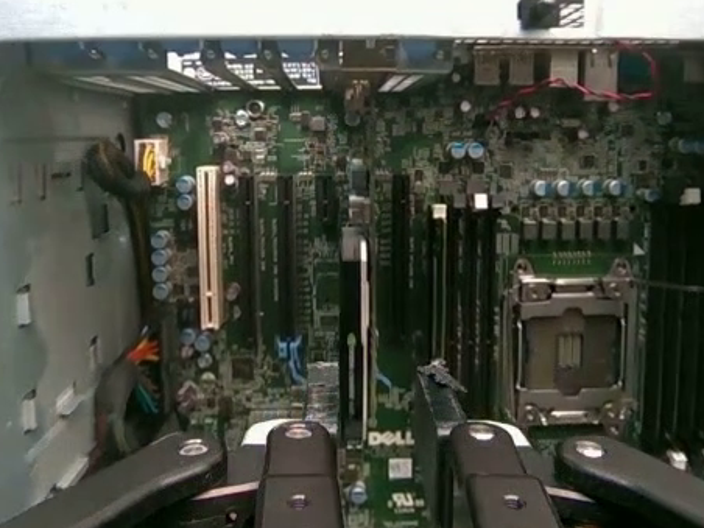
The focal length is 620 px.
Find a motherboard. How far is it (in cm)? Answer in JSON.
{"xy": [354, 234], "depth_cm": 27.1}
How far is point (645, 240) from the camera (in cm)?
33.9
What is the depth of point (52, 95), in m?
0.235
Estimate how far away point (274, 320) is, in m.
0.336
